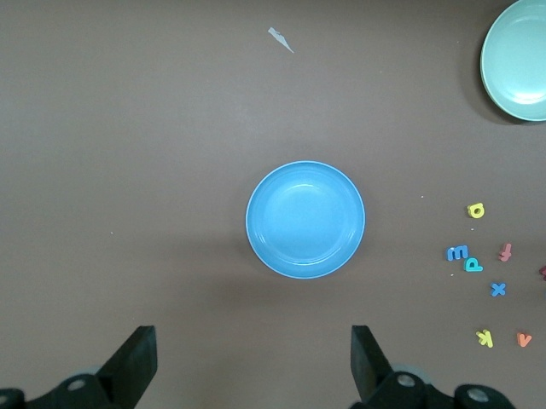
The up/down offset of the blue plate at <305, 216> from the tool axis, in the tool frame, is 0.5 in up.
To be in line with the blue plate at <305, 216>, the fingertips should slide 2.4 in right.
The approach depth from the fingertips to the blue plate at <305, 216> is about 15.8 in.
